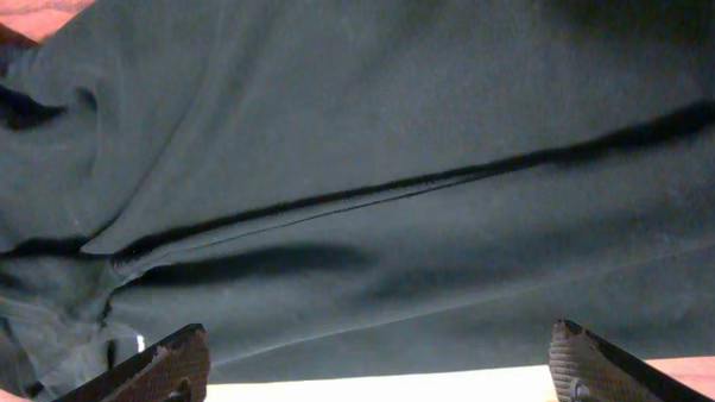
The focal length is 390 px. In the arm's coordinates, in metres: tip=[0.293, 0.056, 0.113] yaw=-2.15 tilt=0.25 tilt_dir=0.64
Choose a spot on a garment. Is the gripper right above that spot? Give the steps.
Garment: pixel (368, 182)
Where the gripper would land: (431, 202)
Offset right in the picture: about -0.035 m
Offset up in the picture: about 0.008 m
Picture right, in the arm's axes = (cos(yaw), sin(yaw)) = (cos(-2.15), sin(-2.15)) = (-0.547, -0.837)
Picture up, in the arm's axes = (-sin(yaw), cos(yaw)) = (0.837, -0.547)
Move = offset right * picture right + offset up * picture up = -0.035 * (-0.547, -0.837) + 0.008 * (0.837, -0.547) = (0.026, 0.025) m
Goal = tip + move = (0.293, 0.056) + (0.026, 0.025) = (0.319, 0.081) m
Distance to move = sqrt(0.026^2 + 0.025^2) = 0.036 m
Lined up (within 0.02 m)? 0.036 >= 0.02, so no
